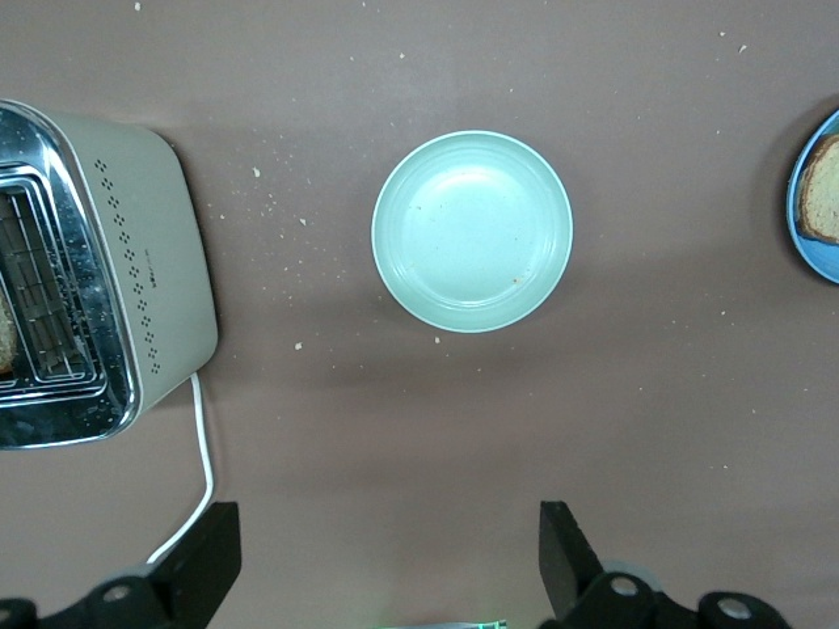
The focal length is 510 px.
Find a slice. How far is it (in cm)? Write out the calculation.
Pixel: (819, 180)
Edges: (818, 143), (818, 239)
Size in the image = 239 - 143 = 96 px
Physical size ≈ 9.2 cm
Depth = focal length * physical size / size in the image = 510 * 9.2 / 96 = 48.9 cm
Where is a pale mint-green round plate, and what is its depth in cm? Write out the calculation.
Pixel: (473, 226)
Edges: (371, 231), (572, 231)
Size in the image = 572 - 371 = 201 px
Physical size ≈ 19.9 cm
Depth = focal length * physical size / size in the image = 510 * 19.9 / 201 = 50.5 cm
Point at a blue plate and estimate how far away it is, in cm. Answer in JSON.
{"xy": [819, 254], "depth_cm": 51.5}
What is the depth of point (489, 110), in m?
0.494
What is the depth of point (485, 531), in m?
0.620
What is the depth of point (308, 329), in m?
0.551
